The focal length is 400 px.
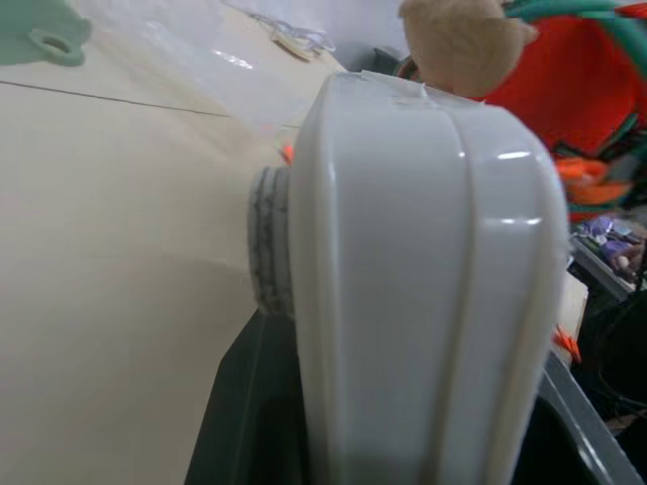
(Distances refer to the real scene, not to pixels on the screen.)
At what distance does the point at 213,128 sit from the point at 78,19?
0.16 m

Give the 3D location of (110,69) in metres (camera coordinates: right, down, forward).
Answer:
(-0.186, -0.153, 0.344)

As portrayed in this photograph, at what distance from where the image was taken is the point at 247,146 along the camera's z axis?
388 mm

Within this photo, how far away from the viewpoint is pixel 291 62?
62.4 cm

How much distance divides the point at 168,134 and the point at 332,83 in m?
0.29

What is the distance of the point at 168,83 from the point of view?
379mm

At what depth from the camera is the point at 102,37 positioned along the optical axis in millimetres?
368

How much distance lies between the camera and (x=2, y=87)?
0.26m

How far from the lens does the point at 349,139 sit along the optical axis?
0.06m

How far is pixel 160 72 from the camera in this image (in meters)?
0.38

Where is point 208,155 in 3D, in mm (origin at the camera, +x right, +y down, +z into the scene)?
(-99, -77, 345)

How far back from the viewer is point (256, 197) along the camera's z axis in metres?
0.07

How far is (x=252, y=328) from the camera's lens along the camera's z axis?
0.228 ft

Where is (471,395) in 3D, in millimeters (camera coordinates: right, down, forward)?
(23, 23, 61)
